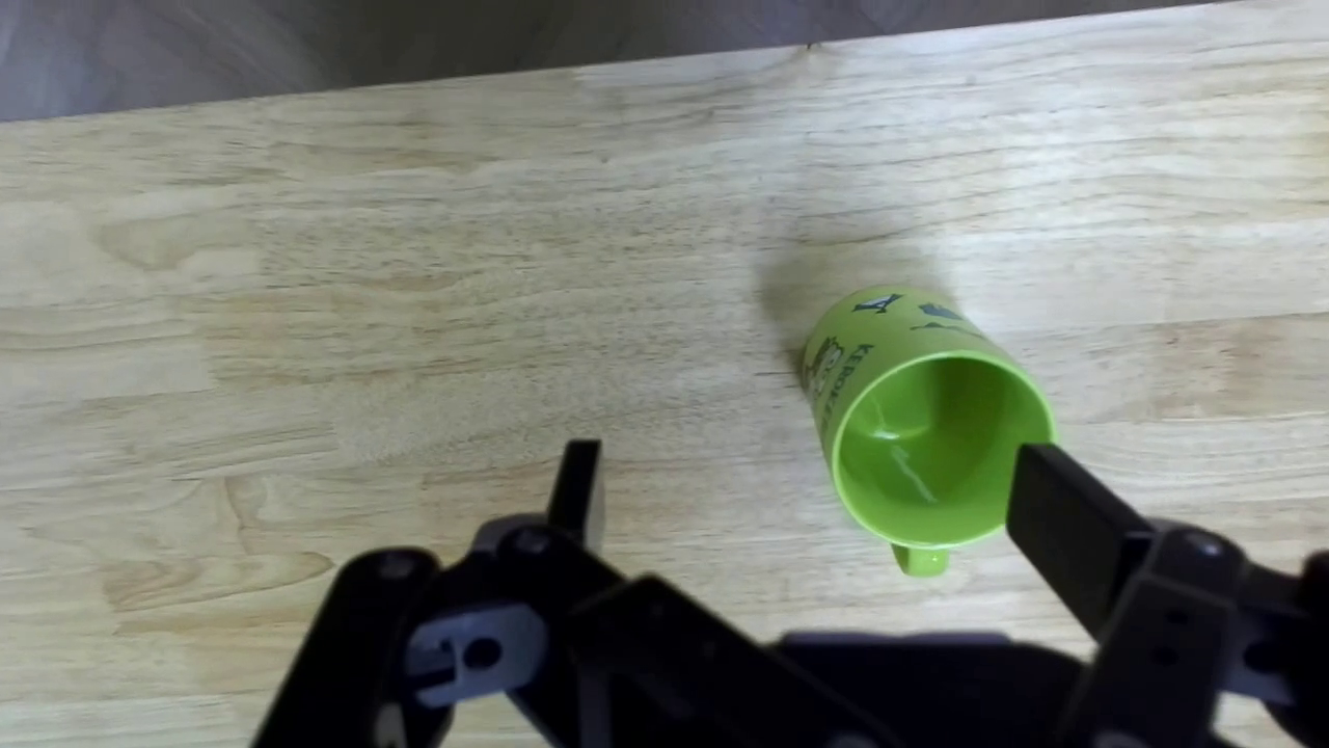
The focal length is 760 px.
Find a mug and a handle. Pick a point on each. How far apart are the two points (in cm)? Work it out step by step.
Mug: at (883, 357), depth ~ 28.5 cm
Handle: at (920, 562), depth ~ 33.0 cm
Gap in the image plane ~ 9.2 cm
Depth gap = 33.0 - 28.5 = 4.5 cm
Straight-line distance = sqrt(gap in the image plane**2 + depth gap**2) = sqrt(9.2**2 + 4.5**2) = 10.2 cm
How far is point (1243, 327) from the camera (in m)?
0.363
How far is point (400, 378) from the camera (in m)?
0.391
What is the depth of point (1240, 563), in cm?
11.1
